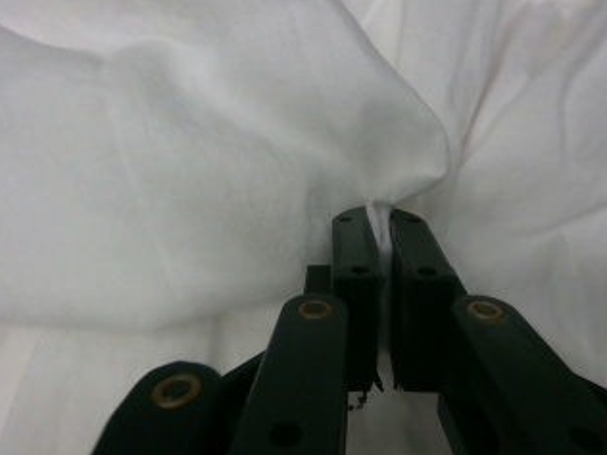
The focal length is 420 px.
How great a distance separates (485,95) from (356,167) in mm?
53

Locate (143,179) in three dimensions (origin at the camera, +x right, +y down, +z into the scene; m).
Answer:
(-0.058, -0.017, 0.155)

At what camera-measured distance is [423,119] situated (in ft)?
0.440

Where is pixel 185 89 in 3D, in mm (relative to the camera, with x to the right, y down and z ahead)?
(-47, -55, 169)

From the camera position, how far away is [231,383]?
0.065m

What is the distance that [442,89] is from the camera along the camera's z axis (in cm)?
14.3

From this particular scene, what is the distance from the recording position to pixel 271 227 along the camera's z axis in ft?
0.457

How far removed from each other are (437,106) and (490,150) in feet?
0.084

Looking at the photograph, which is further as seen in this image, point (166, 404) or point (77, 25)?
point (77, 25)

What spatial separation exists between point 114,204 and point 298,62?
0.086m

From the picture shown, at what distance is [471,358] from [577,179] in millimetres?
82

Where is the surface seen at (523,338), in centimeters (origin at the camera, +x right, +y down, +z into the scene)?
(3.4, 1.7, 6.2)

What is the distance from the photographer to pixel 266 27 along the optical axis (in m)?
0.167

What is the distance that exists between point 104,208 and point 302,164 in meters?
0.073

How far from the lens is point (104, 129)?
0.168 metres

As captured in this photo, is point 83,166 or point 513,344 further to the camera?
point 83,166

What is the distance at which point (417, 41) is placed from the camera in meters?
0.152

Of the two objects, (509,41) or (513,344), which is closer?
(513,344)

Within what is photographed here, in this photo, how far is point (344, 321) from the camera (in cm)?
6.9

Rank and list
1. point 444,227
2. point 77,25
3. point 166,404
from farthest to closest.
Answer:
1. point 77,25
2. point 444,227
3. point 166,404

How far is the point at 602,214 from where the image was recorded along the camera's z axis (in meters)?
0.106

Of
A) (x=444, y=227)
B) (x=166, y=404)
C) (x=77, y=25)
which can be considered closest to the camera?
(x=166, y=404)

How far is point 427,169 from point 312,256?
0.150ft
